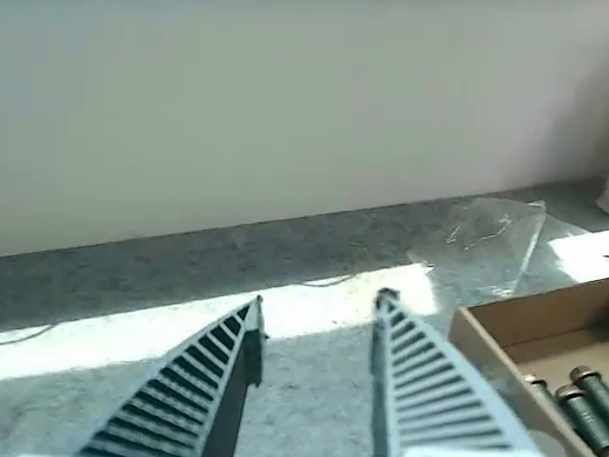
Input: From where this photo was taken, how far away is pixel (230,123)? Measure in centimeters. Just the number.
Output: 46.3
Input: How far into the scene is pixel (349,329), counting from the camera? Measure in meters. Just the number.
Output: 0.401
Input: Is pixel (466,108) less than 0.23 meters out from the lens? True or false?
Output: false
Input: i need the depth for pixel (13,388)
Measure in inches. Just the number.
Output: 13.4
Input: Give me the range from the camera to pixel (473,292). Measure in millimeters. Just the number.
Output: 446
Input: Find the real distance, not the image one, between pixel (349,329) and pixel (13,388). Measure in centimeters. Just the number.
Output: 23.2
